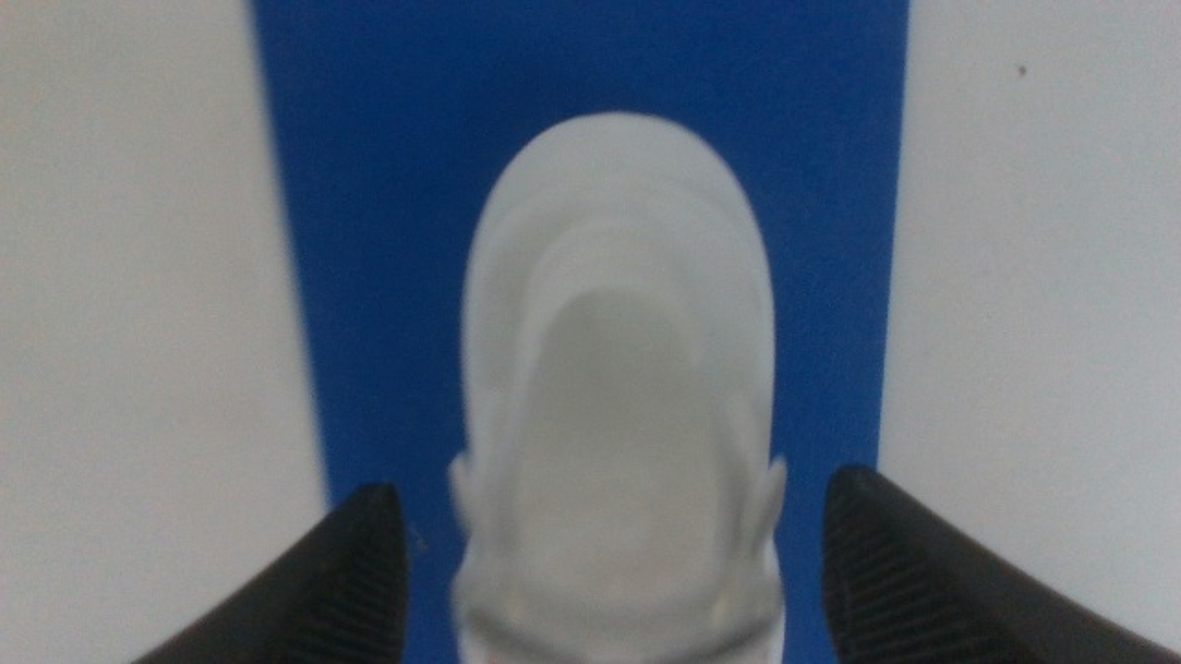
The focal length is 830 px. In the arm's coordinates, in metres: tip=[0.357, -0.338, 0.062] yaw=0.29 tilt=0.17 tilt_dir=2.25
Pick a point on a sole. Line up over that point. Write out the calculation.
Sole: at (619, 415)
Where the gripper would land: (626, 441)
Gap right in the picture ≈ -0.001 m
Gap up in the picture ≈ 0.006 m
Picture right, in the arm's axes = (cos(yaw), sin(yaw)) = (cos(0.29), sin(0.29)) = (0.958, 0.286)
Picture up, in the arm's axes = (-sin(yaw), cos(yaw)) = (-0.286, 0.958)
Move = gap right · picture right + gap up · picture up = -0.001 · (0.958, 0.286) + 0.006 · (-0.286, 0.958) = (-0.003, 0.005) m
Target = tip + move = (0.357, -0.338) + (-0.003, 0.005) = (0.354, -0.333) m
Length of the move = √((-0.003)² + 0.005²) = 0.006 m
Lined up already (within 0.02 m)? 0.006 < 0.02, so yes
